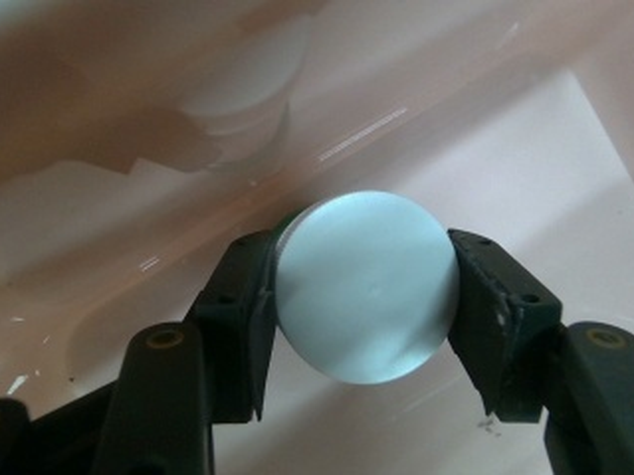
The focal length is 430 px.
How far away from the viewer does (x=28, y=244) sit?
0.445 ft

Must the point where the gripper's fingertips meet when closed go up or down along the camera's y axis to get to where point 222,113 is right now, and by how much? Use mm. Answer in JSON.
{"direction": "up", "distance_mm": 48}

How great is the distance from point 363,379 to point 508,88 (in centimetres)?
12.4

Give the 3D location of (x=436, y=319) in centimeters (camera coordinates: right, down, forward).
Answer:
(2.2, 1.5, 7.9)

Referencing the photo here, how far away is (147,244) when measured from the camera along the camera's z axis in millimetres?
139

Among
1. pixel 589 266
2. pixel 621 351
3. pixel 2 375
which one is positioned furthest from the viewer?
pixel 589 266

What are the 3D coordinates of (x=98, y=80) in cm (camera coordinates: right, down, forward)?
(-7.0, -5.0, 13.7)

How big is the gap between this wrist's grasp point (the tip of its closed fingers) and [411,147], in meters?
0.056

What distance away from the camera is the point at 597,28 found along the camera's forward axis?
5.50 inches

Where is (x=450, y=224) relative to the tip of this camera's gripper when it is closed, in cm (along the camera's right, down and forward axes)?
(3.7, -1.2, 3.7)

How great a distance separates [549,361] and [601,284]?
0.367ft

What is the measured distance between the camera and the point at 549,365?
7.0 centimetres

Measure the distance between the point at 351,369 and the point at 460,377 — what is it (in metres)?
0.093

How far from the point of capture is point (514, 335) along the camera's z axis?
0.068 metres

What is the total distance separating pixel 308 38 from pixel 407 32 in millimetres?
34

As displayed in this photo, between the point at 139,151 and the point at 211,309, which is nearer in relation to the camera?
the point at 211,309

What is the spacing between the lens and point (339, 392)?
0.146 meters

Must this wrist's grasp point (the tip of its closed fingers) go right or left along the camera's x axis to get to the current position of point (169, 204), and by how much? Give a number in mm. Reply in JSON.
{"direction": "left", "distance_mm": 58}

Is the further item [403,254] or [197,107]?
[197,107]

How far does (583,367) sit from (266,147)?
0.110 metres

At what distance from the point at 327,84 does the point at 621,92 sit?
100mm

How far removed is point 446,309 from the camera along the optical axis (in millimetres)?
80

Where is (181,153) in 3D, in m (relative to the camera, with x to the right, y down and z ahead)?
(-0.044, -0.028, 0.141)

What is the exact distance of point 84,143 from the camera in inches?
5.40

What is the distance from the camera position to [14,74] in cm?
13.4

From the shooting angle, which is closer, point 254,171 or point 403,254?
point 403,254

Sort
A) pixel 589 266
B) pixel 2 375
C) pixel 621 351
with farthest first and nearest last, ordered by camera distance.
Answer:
1. pixel 589 266
2. pixel 2 375
3. pixel 621 351
